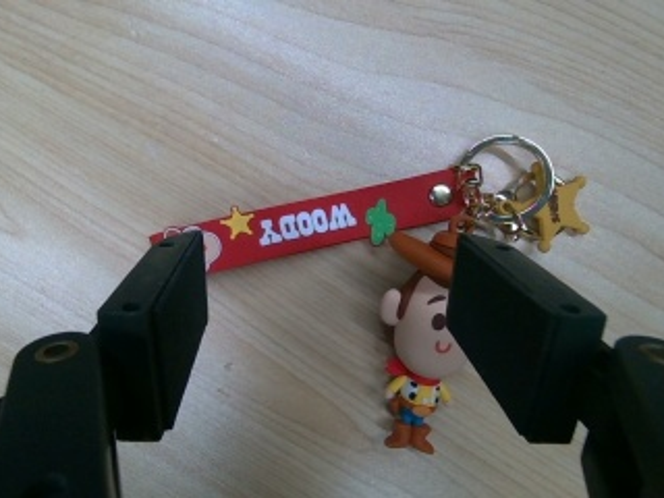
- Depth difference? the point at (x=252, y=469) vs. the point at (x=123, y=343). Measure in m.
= 0.083
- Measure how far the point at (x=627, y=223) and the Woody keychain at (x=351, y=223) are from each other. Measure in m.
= 0.097
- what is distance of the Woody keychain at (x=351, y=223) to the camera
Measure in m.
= 0.150
